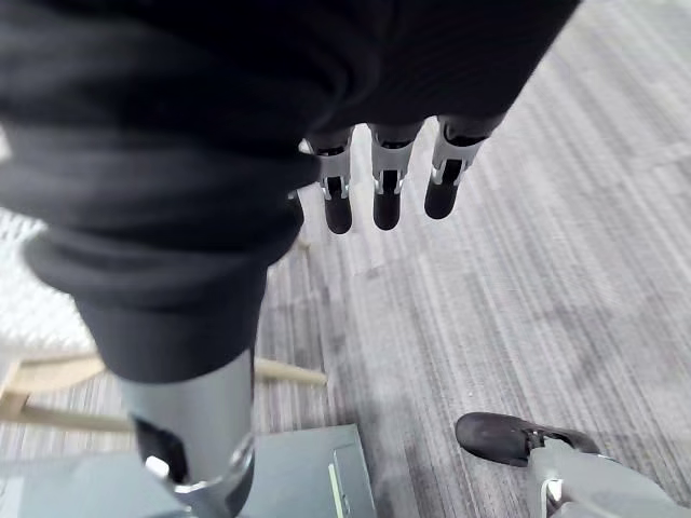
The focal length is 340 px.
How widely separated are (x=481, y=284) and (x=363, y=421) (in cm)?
33.5

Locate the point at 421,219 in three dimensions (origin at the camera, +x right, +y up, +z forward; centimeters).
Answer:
(19.7, 11.9, 72.8)

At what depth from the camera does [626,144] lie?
62.9 centimetres

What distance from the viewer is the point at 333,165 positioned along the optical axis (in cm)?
14.8

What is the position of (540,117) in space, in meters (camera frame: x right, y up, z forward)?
(0.437, 0.328, 0.708)

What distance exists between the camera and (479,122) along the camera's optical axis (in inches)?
4.06

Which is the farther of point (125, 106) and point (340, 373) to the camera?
point (340, 373)

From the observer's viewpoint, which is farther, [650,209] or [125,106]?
[650,209]

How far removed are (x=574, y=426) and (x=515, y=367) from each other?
0.111 m

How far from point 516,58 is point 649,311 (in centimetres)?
66.2

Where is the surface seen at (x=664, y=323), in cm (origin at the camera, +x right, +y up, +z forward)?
(51.4, -7.3, 51.9)

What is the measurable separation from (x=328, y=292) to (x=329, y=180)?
60.8cm

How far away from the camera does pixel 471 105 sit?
8.0 centimetres

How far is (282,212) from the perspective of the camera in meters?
0.062

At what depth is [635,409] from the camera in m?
0.497

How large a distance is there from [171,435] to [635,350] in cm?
67.8

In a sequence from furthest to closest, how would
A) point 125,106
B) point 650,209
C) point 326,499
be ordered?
point 650,209
point 326,499
point 125,106

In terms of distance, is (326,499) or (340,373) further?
(340,373)

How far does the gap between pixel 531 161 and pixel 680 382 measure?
44.3 centimetres

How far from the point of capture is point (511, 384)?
0.564m

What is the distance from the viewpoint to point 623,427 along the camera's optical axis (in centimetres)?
49.5

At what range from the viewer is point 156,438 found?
0.076 metres

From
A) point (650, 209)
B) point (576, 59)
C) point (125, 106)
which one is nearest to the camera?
point (125, 106)
